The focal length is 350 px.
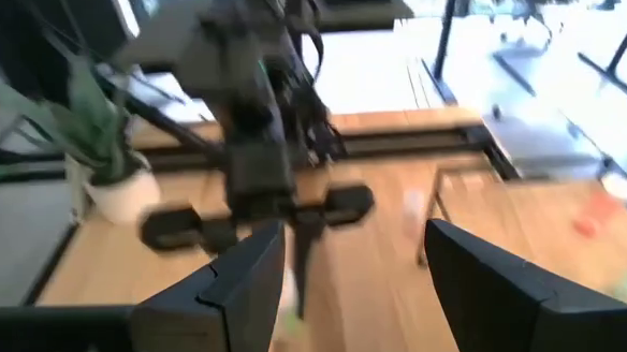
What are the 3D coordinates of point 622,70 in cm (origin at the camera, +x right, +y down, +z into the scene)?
(233.8, -80.1, 250.9)

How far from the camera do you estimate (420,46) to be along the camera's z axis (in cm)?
286.8

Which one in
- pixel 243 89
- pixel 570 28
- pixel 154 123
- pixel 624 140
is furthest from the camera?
pixel 570 28

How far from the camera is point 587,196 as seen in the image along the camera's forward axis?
37.5 cm

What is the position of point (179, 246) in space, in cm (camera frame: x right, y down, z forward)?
(-10.3, 5.5, 27.5)

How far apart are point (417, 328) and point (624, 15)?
396.2 centimetres

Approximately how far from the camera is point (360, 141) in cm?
68.7

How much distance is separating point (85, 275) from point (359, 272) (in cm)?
38.6

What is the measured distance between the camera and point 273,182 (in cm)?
27.2

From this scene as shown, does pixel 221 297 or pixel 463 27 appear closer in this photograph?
pixel 221 297

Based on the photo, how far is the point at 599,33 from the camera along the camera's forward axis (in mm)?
2942

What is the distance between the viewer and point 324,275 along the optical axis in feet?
1.589

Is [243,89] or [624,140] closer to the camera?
[243,89]

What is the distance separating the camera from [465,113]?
0.740 meters

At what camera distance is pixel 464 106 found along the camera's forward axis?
765 mm

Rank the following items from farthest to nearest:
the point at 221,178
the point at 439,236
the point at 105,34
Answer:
the point at 105,34, the point at 221,178, the point at 439,236

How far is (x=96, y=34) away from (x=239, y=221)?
3.024 m

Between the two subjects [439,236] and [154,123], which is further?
[154,123]

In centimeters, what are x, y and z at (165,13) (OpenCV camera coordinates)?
(-46.2, -51.0, 110.3)

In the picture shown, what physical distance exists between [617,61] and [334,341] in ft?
10.724

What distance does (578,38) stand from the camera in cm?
291.4

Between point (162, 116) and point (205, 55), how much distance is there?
0.369m

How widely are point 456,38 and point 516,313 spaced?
3.482 m
